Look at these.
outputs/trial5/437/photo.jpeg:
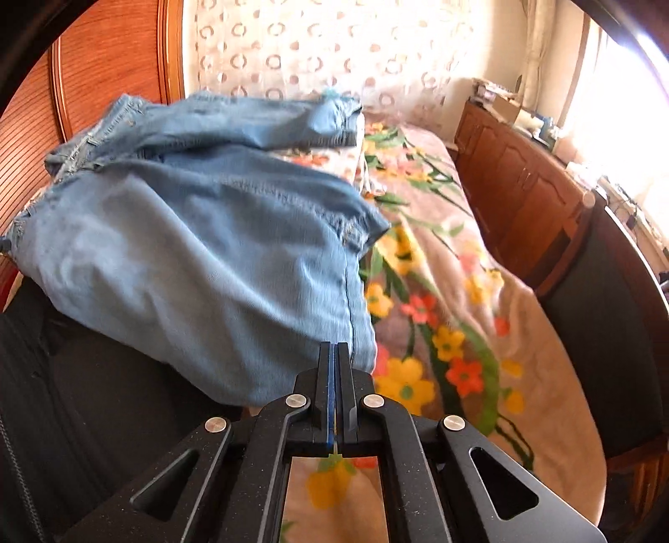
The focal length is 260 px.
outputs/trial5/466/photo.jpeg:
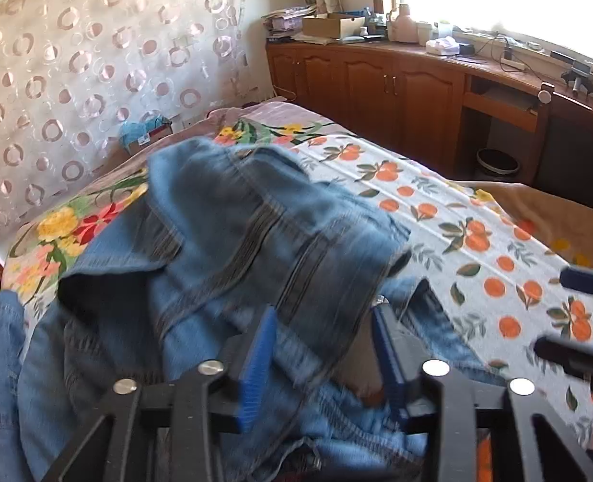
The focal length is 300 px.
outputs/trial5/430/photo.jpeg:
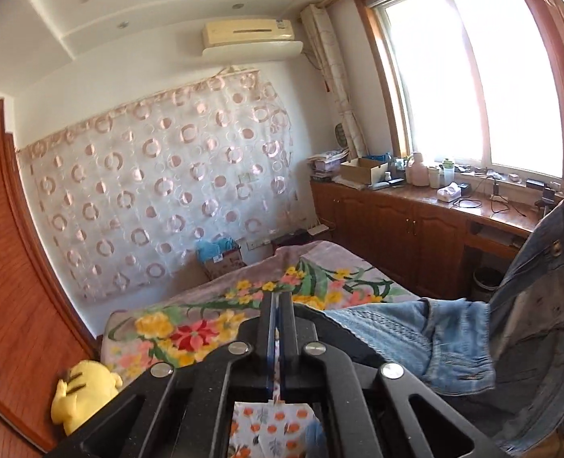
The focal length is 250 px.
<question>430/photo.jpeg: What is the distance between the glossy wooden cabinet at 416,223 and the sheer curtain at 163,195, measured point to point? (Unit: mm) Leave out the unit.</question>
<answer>1788</answer>
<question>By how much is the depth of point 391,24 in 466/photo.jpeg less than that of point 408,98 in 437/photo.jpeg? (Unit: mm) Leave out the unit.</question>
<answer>315</answer>
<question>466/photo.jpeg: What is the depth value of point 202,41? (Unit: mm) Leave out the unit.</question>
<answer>1528</answer>
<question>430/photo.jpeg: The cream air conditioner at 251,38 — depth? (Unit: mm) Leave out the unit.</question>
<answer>1582</answer>
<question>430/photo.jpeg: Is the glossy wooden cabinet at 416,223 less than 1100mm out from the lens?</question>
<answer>No.</answer>
